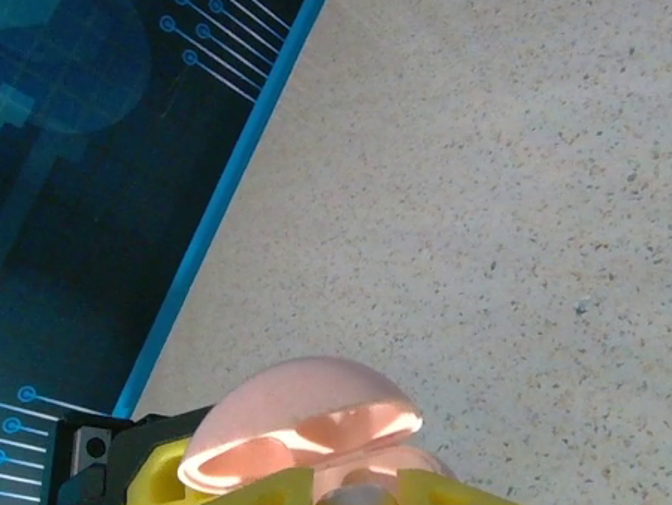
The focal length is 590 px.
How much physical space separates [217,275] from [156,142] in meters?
0.202

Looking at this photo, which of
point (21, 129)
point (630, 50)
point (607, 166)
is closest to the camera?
point (607, 166)

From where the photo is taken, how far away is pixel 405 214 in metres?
0.418

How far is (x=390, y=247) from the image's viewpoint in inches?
16.35

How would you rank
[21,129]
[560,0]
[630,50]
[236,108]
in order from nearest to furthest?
1. [630,50]
2. [560,0]
3. [21,129]
4. [236,108]

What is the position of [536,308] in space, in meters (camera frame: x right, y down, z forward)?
(0.105, 0.029, 0.301)

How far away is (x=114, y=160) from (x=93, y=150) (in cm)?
2.5

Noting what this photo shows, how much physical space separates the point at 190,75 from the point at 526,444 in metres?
0.603

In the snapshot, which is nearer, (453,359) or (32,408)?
(453,359)

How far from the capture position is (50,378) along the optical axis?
0.653 meters

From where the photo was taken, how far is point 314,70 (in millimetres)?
650

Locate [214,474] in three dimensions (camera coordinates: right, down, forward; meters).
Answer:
(-0.023, 0.043, 0.111)

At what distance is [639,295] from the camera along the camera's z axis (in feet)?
0.862

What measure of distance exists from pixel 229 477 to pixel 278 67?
717 millimetres

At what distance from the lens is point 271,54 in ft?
2.545

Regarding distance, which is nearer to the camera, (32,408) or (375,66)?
(375,66)

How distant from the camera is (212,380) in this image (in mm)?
523

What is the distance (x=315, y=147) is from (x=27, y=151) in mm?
312

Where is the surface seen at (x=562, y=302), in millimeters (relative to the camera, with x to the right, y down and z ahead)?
(114, 25, 291)

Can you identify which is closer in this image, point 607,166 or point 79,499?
point 79,499

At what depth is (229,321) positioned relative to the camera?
54.8 centimetres

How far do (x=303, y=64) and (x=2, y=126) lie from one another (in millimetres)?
325

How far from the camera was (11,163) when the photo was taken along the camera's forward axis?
0.619 m
